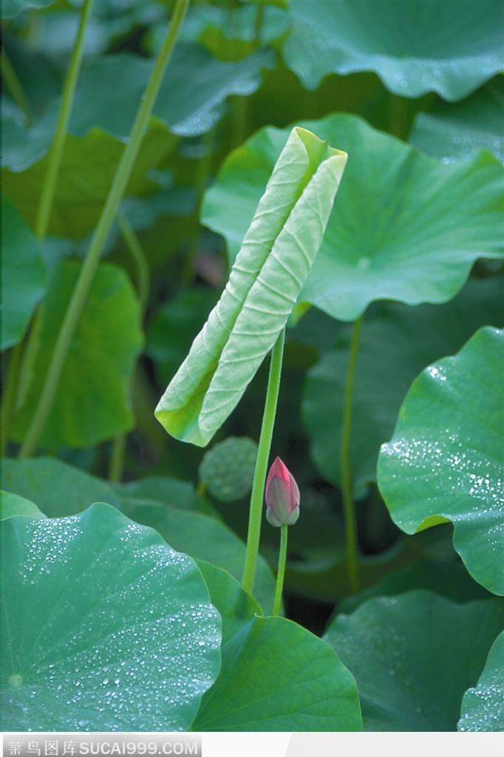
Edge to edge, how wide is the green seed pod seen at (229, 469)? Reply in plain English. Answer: roughly 0.07 meters
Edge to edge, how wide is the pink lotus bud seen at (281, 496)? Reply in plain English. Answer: roughly 0.03 meters
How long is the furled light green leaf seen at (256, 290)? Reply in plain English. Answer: 0.30 meters or so.
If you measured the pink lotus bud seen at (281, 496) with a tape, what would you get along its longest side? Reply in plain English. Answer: Roughly 0.07 meters.
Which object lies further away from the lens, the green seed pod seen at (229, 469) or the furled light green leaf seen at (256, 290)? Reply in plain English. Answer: Probably the green seed pod.
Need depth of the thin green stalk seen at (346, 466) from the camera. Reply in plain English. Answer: Maybe 1.76 meters.
